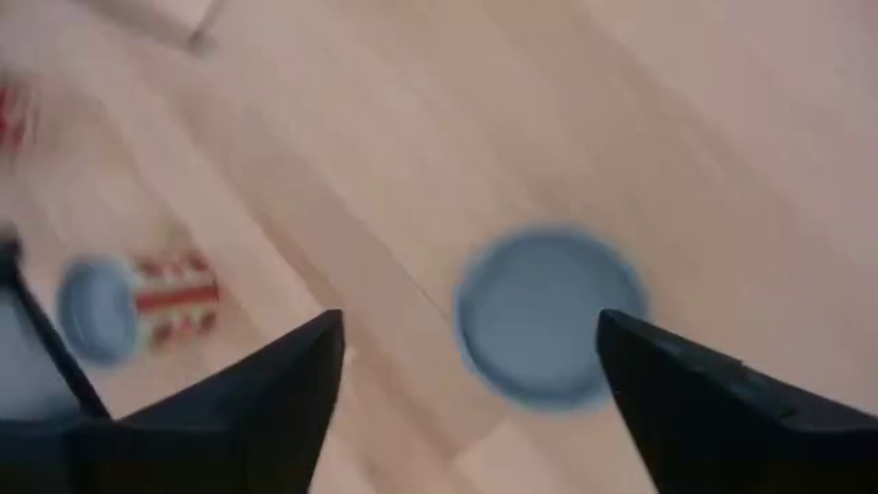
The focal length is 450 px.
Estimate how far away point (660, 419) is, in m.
0.083
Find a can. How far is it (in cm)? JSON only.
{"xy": [139, 303], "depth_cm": 23.3}
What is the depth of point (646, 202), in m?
0.203
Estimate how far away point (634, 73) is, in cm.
20.2
